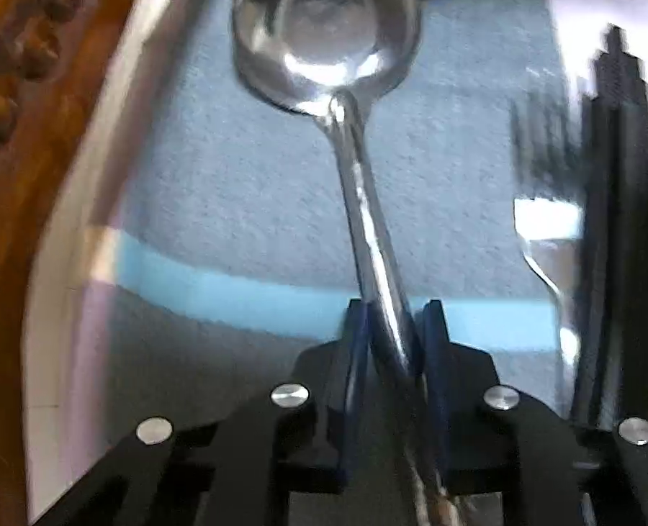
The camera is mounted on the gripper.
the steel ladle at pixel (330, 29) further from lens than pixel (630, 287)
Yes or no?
yes
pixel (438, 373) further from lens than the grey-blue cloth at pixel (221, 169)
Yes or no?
no
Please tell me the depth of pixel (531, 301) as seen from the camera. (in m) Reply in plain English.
Pixel (531, 301) is at a depth of 0.113 m.
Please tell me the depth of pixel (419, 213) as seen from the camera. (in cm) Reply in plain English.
Along the camera's viewing axis, pixel (419, 213) is 12.2 cm out.
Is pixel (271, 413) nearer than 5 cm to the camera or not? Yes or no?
no
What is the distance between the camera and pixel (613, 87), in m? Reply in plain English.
Pixel (613, 87) has a depth from the camera of 0.109 m.
